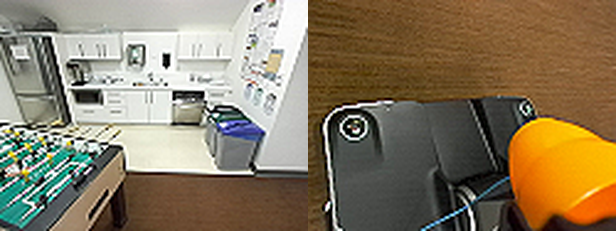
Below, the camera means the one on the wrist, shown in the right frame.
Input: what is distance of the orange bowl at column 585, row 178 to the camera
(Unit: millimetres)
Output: Approx. 109 millimetres
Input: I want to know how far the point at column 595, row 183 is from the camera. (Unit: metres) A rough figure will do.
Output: Approx. 0.11 metres
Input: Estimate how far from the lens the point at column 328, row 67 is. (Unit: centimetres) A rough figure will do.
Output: Approx. 76 centimetres
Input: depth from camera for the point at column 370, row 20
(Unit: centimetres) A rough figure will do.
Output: Approx. 88 centimetres
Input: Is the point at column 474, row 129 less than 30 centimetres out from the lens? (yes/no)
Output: No
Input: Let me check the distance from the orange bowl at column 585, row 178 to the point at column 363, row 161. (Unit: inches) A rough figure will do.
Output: Approx. 19 inches
